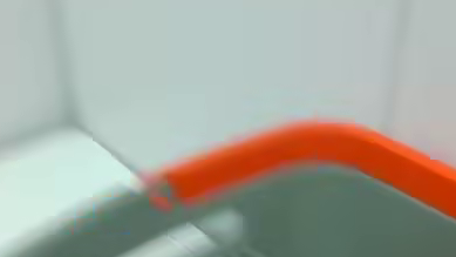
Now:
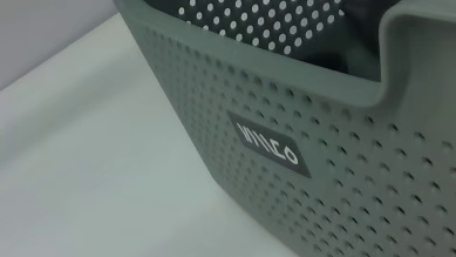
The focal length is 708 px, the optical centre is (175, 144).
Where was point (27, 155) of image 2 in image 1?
out of view
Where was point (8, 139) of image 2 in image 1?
out of view
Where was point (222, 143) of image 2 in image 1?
out of view
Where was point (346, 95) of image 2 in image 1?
out of view
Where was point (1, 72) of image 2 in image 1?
out of view
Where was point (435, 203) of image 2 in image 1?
out of view
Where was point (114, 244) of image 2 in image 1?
out of view
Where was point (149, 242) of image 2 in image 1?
out of view
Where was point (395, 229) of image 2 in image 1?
out of view
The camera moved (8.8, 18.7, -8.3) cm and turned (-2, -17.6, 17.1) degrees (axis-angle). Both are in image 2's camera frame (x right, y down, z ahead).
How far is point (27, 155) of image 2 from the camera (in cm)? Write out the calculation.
Match in image 1: out of view, so can't triangulate
Depth by eye ~ 64.5 cm
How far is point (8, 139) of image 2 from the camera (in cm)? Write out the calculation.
Match in image 1: out of view, so can't triangulate
Depth by eye ~ 68.9 cm
